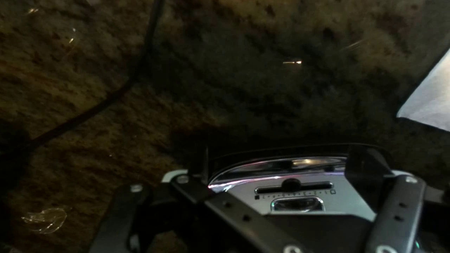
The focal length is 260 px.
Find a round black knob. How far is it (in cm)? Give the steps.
Pixel: (291, 185)
Opposite edges: (281, 185), (300, 185)
Size in pixels = 300 - 281 = 19 px
Physical size: about 1.4 cm
Depth = focal length * physical size / size in pixels = 260 * 1.4 / 19 = 19.2 cm
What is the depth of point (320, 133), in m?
0.226
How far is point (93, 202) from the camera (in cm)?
30.1
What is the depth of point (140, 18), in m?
0.168
